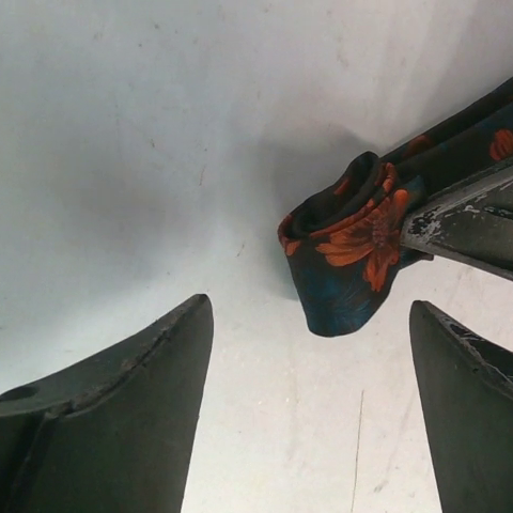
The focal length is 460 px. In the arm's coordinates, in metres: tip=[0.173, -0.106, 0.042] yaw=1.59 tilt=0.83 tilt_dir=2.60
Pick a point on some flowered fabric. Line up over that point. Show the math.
Flowered fabric: at (346, 255)
Spot straight below the gripper: (259, 284)
Gap right in the image: about 0.017 m
Gap up in the image: about 0.016 m
Image right, in the arm's axes = (cos(yaw), sin(yaw)) = (cos(1.59), sin(1.59)) = (-0.019, 1.000)
Image up, in the arm's axes = (-sin(yaw), cos(yaw)) = (-1.000, -0.019)
Move = gap right * image right + gap up * image up = 0.017 * (-0.019, 1.000) + 0.016 * (-1.000, -0.019) = (-0.016, 0.017) m
Goal = tip + move = (0.173, -0.106) + (-0.016, 0.017) = (0.157, -0.089) m
Distance to move = sqrt((-0.016)^2 + 0.017^2) = 0.023 m
Lined up already (within 0.02 m)? 0.023 >= 0.02, so no
